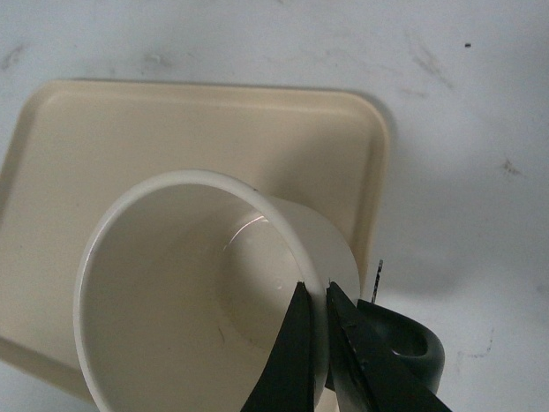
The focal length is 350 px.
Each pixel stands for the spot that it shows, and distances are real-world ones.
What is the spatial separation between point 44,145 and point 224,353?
247 mm

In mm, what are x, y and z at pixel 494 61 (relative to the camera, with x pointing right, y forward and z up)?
(125, 199, 82)

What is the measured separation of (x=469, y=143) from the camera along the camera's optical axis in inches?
7.65

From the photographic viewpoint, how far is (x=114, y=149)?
271mm

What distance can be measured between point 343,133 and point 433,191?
0.203 ft

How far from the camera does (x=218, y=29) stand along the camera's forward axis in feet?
0.875

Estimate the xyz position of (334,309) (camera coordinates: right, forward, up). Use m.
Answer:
(0.015, 0.086, -0.025)

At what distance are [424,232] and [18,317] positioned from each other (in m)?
0.300

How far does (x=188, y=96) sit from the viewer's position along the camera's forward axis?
0.254 m

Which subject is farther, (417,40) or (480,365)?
(417,40)

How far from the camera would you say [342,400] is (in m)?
0.084

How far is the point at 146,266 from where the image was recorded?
15.0 cm

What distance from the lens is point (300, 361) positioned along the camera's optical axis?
6.9 centimetres

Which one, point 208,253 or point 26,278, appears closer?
point 208,253

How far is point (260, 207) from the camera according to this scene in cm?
9.9

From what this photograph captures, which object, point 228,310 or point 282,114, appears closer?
point 228,310

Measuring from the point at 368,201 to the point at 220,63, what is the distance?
0.493 feet

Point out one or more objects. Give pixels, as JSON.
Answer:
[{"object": "handle", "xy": [417, 345]}]
